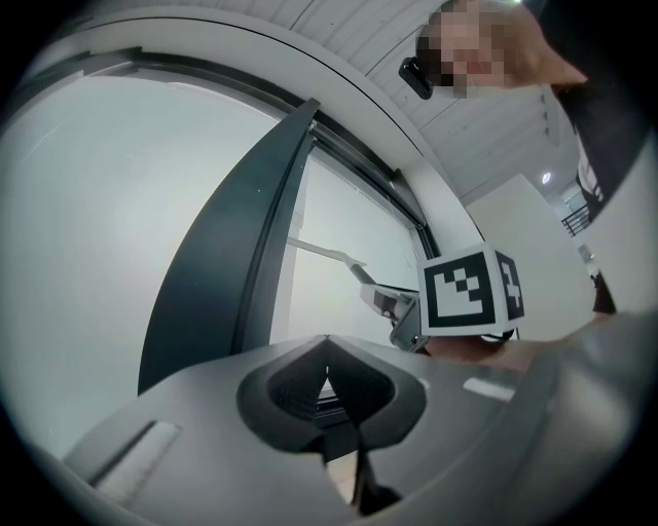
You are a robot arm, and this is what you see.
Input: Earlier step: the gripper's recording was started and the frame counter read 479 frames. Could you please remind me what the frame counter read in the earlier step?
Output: The frame counter read 479 frames.
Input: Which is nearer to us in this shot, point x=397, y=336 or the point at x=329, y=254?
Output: point x=397, y=336
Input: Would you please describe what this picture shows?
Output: A fisheye view from a gripper shows a dark-framed window, a white cube with black-and-white markers, and a person with a blurred face under a white panelled ceiling.
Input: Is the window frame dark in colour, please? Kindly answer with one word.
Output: Yes
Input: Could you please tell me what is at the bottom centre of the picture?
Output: It is a gripper with dark, curved fingers.
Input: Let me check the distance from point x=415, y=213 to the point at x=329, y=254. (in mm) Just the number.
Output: 700
